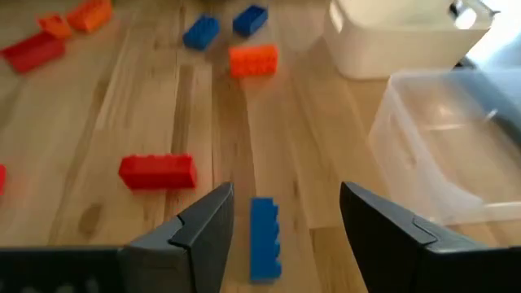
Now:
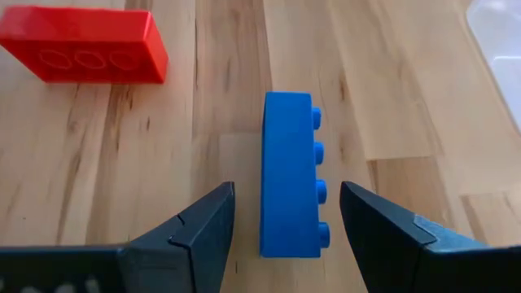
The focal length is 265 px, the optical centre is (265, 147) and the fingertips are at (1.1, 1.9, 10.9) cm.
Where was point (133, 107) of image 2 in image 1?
[179, 203]
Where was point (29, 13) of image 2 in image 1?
[132, 160]
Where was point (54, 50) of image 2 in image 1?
[142, 178]
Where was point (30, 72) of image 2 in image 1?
[126, 186]
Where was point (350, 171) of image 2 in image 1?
[299, 236]
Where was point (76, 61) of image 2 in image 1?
[152, 181]
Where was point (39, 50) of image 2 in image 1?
[135, 178]
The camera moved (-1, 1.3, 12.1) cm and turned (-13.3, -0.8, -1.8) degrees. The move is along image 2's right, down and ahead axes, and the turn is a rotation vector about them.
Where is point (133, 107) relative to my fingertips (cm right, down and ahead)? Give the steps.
Match in image 1: (179, 203)
Lens distortion: small
Without the rotation = (179, 203) rotated by (13.3, 0.8, 1.8) degrees = (184, 138)
Shift in x = 184 - 133 = 51 px
Pixels from centre = 184 - 265 = -81 px
Depth = (focal length × move right - pixels from centre × move ahead) / shift = (265 × (-1) - (-81) × 12.1) / 51 = (-265 - (-980.1)) / 51 = 715.1 / 51 = 14.0 cm
Right of the camera = (x - centre x) × depth / focal length = (133 - 265) × 14.0 / 265 = -7.0 cm
Down from the camera = (y - centre y) × depth / focal length = (107 - 147) × 14.0 / 265 = -2.1 cm
From the fingertips = (right, down, depth) - fingertips = (-7.0, -2.1, 14.0) - (1.1, 1.9, 10.9) = (-8.1, -4.0, 3.1) cm
Between the fingers? no
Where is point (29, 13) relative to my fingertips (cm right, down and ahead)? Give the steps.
Match in image 1: (132, 160)
Lens distortion: small
Without the rotation = (132, 160) rotated by (13.3, 0.8, 1.8) degrees = (135, 94)
Shift in x = 135 - 29 = 106 px
Pixels from centre = 135 - 265 = -130 px
Depth = (focal length × move right - pixels from centre × move ahead) / shift = (265 × (-1) - (-130) × 12.1) / 106 = (-265 - (-1573)) / 106 = 1308 / 106 = 12.3 cm
Right of the camera ≈ -11.1 cm
Down from the camera ≈ -6.3 cm
From the fingertips = (right, down, depth) - fingertips = (-11.1, -6.3, 12.3) - (1.1, 1.9, 10.9) = (-12.2, -8.2, 1.4) cm
Between the fingers? no
